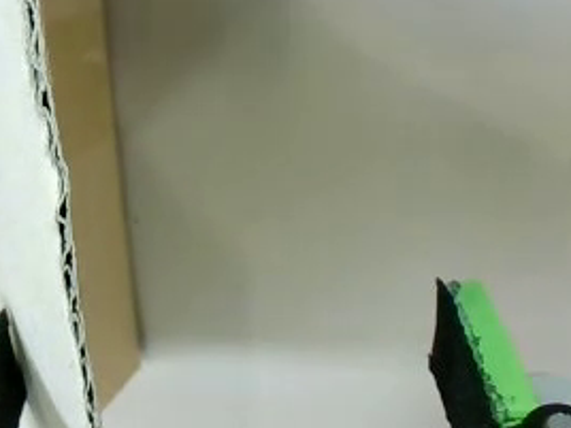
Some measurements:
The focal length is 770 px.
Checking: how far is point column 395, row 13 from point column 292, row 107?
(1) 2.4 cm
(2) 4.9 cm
2
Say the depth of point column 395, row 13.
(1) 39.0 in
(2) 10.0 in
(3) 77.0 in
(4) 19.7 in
2
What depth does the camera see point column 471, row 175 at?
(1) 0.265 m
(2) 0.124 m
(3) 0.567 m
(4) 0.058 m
1
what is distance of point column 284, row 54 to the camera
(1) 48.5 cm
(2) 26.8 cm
2
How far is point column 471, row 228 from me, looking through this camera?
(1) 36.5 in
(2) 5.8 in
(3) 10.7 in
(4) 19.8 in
3
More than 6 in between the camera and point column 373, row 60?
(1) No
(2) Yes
2
